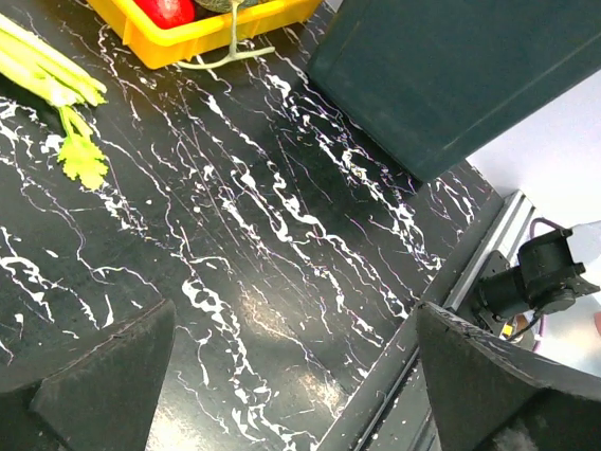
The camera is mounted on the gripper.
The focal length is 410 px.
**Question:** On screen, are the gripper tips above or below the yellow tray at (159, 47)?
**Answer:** Below.

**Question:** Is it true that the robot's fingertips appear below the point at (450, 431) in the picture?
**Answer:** No.

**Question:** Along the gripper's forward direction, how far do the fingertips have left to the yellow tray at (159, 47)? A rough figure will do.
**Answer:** 39 cm.

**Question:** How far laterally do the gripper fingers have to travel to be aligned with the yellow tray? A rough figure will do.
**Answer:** Left 15 cm.

